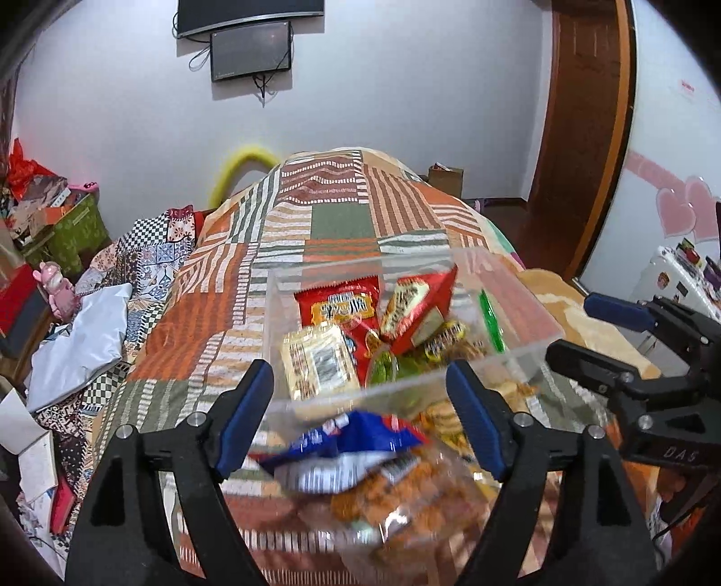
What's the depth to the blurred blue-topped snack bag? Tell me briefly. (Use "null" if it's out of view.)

Estimated at 13.7 cm.

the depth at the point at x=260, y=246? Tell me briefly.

Roughly 42.9 cm from the viewpoint.

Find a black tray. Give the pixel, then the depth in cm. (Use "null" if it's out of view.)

null

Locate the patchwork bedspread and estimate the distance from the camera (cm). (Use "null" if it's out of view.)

x=316, y=212, 49.7 cm

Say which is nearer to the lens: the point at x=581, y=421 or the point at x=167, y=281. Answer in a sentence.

The point at x=581, y=421 is the nearer one.

